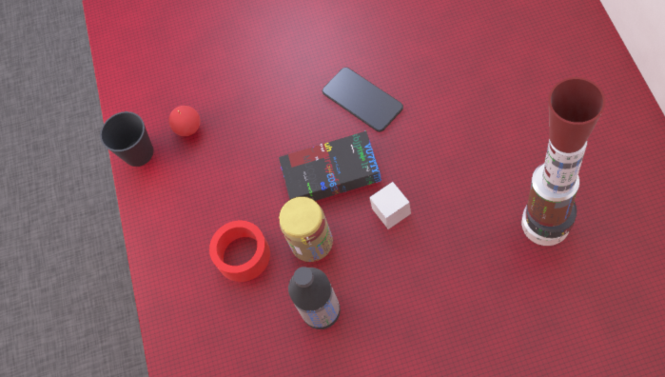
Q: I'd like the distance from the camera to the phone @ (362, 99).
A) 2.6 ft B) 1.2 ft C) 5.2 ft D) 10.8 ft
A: C) 5.2 ft
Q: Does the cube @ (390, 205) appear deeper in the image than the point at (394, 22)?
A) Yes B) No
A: B) No
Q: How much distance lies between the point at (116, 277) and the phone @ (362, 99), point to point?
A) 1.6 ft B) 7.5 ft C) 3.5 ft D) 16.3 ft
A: C) 3.5 ft
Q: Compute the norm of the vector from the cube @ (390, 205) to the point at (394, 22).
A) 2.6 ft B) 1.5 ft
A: B) 1.5 ft
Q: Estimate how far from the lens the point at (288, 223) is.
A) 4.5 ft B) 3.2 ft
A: A) 4.5 ft
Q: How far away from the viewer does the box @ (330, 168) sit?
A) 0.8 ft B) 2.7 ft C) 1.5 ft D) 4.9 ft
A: D) 4.9 ft
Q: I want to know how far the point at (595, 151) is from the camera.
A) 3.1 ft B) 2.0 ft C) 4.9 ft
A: C) 4.9 ft
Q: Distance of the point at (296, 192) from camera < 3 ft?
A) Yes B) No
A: B) No
